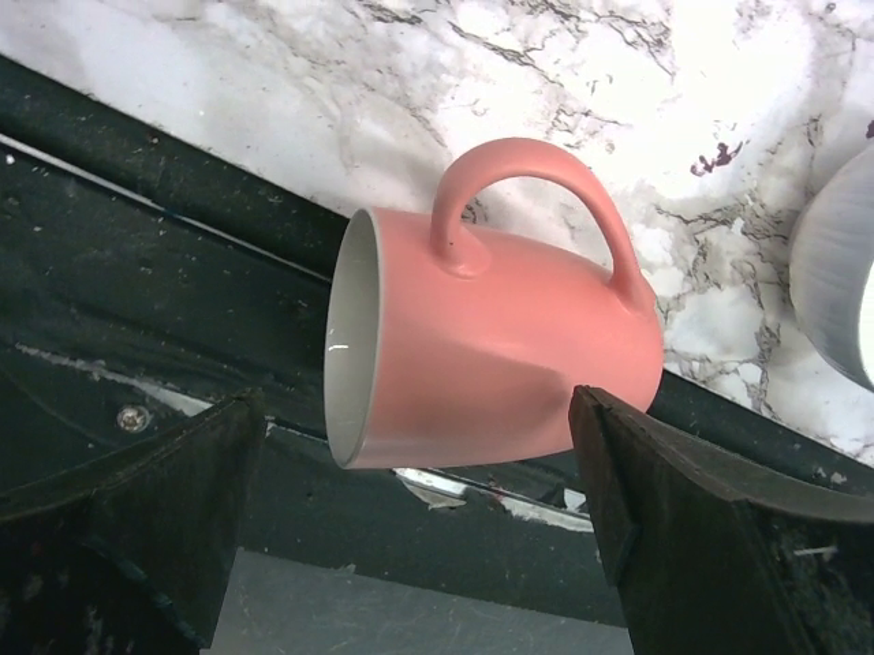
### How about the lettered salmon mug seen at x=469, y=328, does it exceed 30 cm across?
No

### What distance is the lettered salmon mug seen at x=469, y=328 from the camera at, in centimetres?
It's 13.9 cm away.

